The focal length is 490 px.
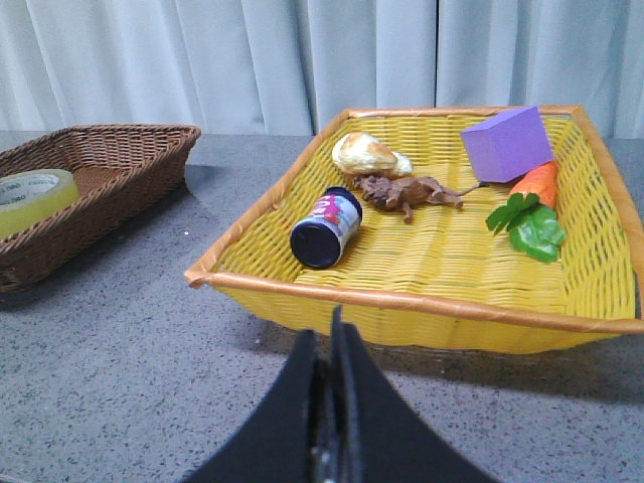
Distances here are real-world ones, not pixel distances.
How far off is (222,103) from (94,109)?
0.276m

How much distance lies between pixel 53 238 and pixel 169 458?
0.262 meters

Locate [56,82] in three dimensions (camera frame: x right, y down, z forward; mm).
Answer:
(-486, -274, 927)

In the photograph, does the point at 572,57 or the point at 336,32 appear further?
the point at 336,32

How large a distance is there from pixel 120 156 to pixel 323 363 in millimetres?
680

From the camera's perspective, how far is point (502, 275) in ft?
1.343

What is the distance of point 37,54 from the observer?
92.0cm

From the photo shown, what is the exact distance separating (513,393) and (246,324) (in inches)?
7.89

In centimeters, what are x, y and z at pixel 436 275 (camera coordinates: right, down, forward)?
(9.9, 3.8, 41.7)

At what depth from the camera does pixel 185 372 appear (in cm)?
35.4

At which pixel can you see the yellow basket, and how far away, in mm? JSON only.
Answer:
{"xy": [423, 302], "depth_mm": 288}

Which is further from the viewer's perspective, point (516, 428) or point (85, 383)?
point (85, 383)

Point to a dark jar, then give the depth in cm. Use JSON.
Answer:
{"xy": [326, 227], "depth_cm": 41.8}

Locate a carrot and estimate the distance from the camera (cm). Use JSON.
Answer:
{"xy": [527, 191], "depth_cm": 44.7}

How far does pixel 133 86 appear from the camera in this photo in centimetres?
89.2

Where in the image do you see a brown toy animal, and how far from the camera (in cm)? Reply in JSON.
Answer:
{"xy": [409, 191], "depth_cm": 51.4}

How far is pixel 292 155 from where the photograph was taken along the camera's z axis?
2.419 feet

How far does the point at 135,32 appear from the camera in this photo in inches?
32.86

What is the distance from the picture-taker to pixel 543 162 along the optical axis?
0.515 meters

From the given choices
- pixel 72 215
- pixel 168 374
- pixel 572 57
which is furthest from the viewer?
pixel 572 57

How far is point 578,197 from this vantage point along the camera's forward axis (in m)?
0.442
